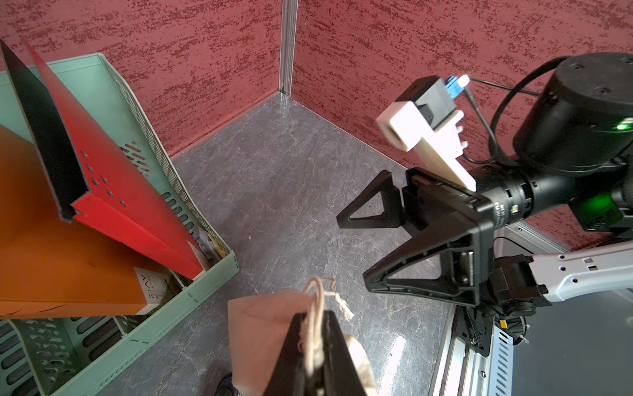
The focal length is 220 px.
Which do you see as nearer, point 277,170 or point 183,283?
point 183,283

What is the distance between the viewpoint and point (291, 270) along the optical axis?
461mm

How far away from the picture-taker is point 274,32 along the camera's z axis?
0.671 meters

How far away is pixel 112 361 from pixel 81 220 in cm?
26.0

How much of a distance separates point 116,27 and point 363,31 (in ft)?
1.747

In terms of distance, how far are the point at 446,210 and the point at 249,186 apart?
46.6cm

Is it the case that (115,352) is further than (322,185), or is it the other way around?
(322,185)

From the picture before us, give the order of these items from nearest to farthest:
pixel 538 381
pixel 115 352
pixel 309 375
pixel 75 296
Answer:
1. pixel 309 375
2. pixel 75 296
3. pixel 115 352
4. pixel 538 381

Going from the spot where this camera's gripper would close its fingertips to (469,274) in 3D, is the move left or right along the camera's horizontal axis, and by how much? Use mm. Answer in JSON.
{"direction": "right", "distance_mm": 106}

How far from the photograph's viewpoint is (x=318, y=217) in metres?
0.541

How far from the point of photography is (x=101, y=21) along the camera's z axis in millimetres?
344

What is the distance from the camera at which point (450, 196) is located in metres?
0.175

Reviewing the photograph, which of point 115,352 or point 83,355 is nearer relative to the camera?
point 115,352

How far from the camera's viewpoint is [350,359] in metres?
0.067

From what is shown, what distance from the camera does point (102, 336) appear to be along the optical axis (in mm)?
348

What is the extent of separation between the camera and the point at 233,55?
0.586m

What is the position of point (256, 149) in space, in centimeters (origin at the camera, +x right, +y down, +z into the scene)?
(-16.3, -12.4, 62.4)

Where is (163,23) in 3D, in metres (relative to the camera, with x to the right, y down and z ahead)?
(-0.282, -0.302, 0.415)

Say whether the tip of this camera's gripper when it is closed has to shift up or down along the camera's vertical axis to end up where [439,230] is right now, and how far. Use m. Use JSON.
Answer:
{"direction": "up", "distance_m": 0.028}

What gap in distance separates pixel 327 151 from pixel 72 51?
0.532 metres

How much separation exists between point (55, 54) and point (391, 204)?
512 mm

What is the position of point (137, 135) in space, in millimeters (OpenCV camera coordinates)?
(-309, -100, 390)

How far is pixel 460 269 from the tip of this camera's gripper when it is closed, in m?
0.118

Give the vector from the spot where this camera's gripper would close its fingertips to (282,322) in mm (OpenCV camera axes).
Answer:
(-16, 9, 18)

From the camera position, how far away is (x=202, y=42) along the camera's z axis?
49.7 centimetres

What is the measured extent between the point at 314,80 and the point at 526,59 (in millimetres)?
543

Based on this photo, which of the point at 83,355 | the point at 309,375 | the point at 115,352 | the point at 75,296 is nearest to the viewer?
the point at 309,375
